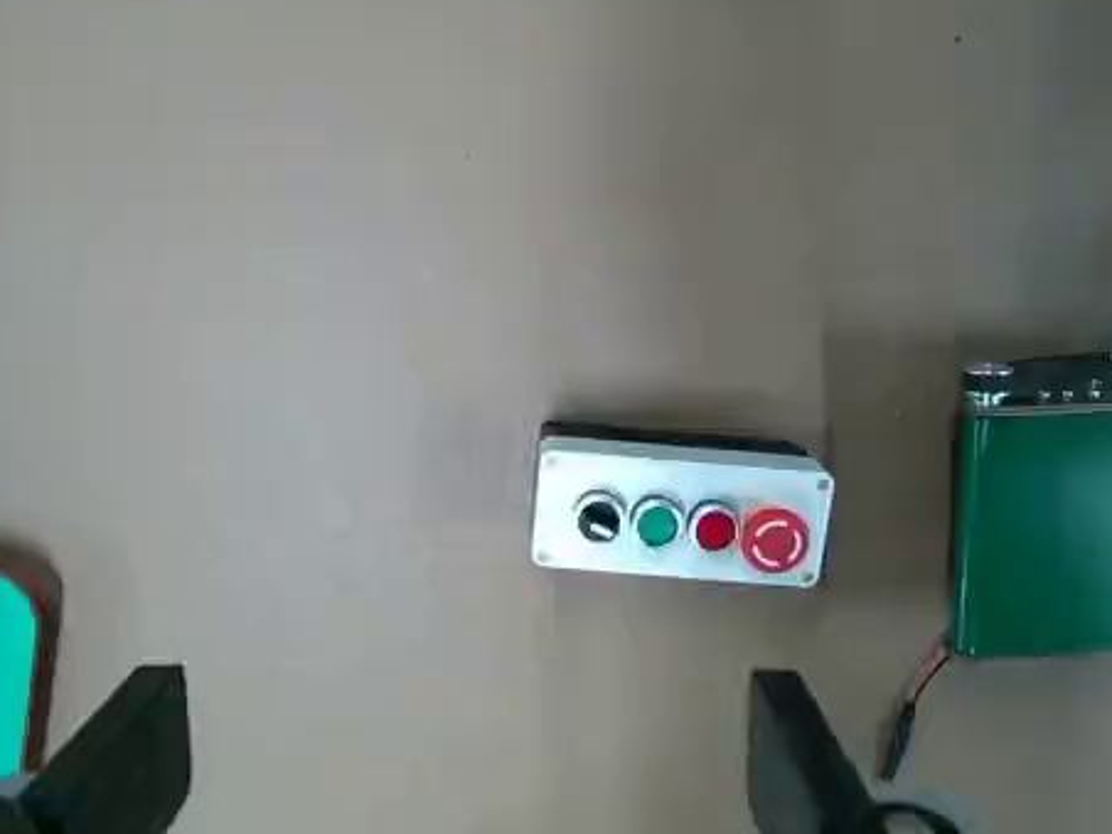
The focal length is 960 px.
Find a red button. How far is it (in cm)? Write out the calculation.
Pixel: (776, 540)
Opposite edges: (744, 540), (808, 540)
Apparent size = 808 - 744 = 64 px
Actual size ~ 3.6 cm
Distance from the camera = focal length * actual size / apparent size = 960 * 3.6 / 64 = 54.0 cm
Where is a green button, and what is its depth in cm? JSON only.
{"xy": [655, 522], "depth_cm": 54.3}
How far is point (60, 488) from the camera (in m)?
0.615
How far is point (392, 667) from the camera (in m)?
0.643
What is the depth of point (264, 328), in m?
0.596
